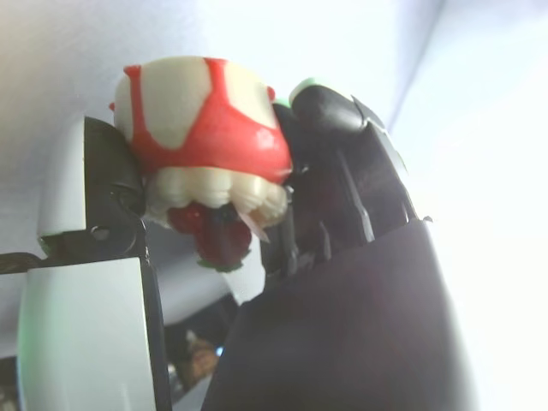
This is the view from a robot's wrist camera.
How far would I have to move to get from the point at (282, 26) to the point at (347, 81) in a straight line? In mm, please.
91 mm
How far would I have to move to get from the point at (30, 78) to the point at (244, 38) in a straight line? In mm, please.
96 mm
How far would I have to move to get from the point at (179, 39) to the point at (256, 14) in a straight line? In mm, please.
40 mm
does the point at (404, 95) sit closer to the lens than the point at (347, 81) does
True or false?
false
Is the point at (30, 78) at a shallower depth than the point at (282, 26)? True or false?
true
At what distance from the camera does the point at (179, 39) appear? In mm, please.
129 mm
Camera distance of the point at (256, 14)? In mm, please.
139 mm
